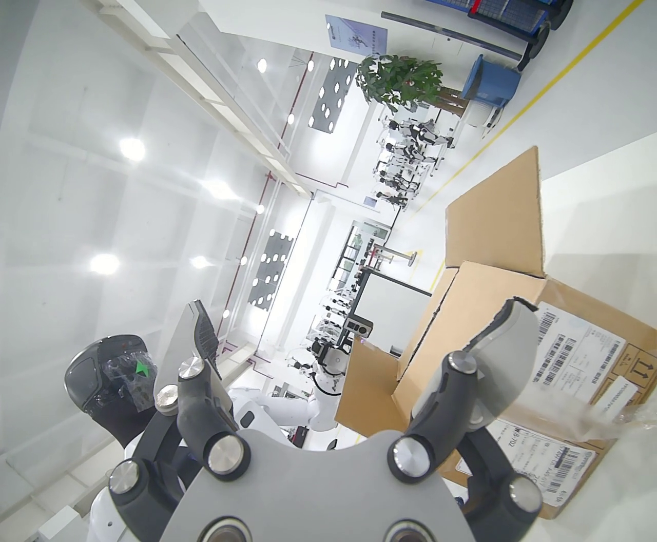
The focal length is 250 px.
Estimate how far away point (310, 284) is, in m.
6.28
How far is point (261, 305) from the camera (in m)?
6.47
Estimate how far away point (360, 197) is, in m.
5.86
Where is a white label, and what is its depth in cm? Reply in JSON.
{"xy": [576, 354], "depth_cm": 22.7}
